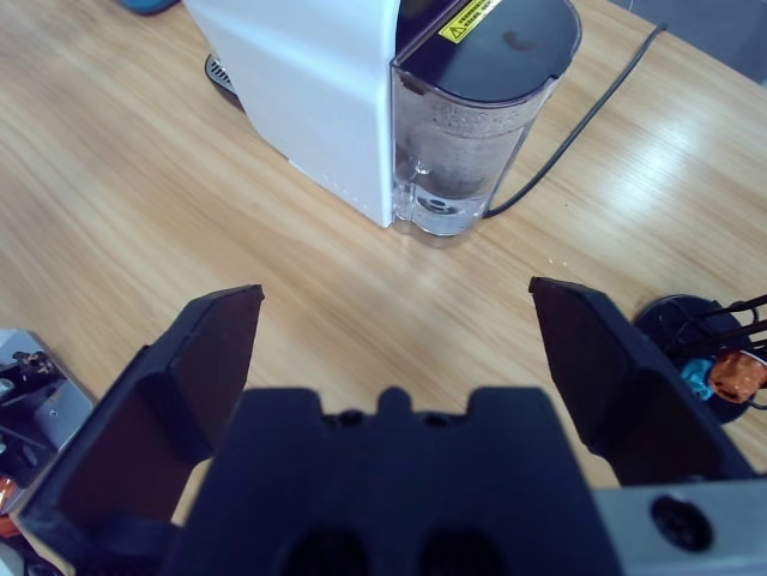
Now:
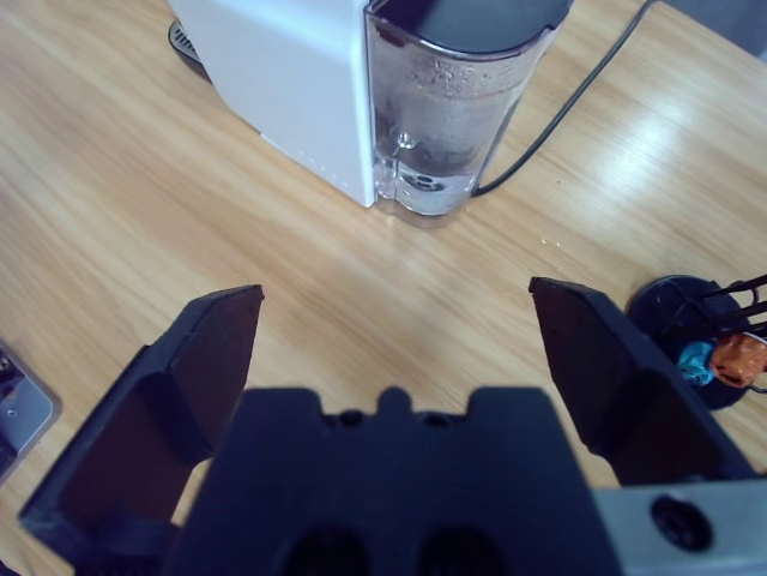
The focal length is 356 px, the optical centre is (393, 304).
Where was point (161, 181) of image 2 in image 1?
[196, 201]
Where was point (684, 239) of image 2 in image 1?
[688, 260]
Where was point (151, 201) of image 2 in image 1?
[187, 219]
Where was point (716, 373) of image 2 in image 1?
[714, 389]
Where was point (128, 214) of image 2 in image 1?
[166, 231]
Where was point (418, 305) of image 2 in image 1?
[431, 319]
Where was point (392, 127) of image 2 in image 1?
[410, 157]
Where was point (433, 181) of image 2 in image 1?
[446, 205]
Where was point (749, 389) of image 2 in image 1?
[749, 405]
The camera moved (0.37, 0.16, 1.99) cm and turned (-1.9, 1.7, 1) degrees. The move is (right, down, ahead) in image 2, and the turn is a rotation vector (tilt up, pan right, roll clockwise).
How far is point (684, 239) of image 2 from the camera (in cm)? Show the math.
In image 1: (688, 260)
Lens distortion: small
Without the rotation = (688, 260) rotated by (1.9, -1.7, -1) degrees = (671, 244)
Disparity in x = 671 - 684 = -13 px
Pixels from centre = 671 - 393 = 278 px
Depth = (focal length * move right - pixels from centre * move ahead) / disparity = (356 * 0.37 - 278 * 1.99) / (-13) = (131.72 - 553.22) / (-13) = -421.5 / (-13) = 32.4 cm
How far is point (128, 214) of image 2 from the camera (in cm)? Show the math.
In image 1: (166, 231)
Lens distortion: small
Without the rotation = (166, 231) rotated by (1.9, -1.7, -1) degrees = (148, 221)
Disparity in x = 148 - 128 = 20 px
Pixels from centre = 148 - 393 = -245 px
Depth = (focal length * move right - pixels from centre * move ahead) / disparity = (356 * 0.37 - (-245) * 1.99) / 20 = (131.72 - (-487.55)) / 20 = 619.27 / 20 = 31.0 cm
